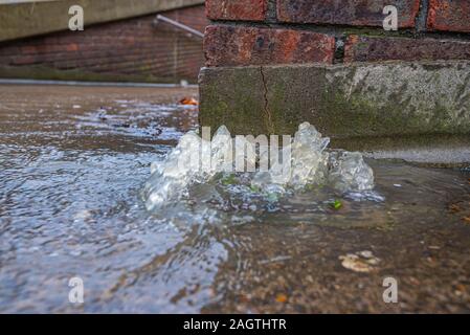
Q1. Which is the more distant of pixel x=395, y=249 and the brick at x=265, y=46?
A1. the brick at x=265, y=46

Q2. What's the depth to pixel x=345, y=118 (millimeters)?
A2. I'd say 1049 mm.

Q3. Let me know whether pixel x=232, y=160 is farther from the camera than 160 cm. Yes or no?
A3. no

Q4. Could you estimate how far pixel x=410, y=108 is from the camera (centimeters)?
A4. Roughly 103.5 cm.

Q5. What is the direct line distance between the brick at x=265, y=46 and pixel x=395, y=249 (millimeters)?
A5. 437 mm or so.

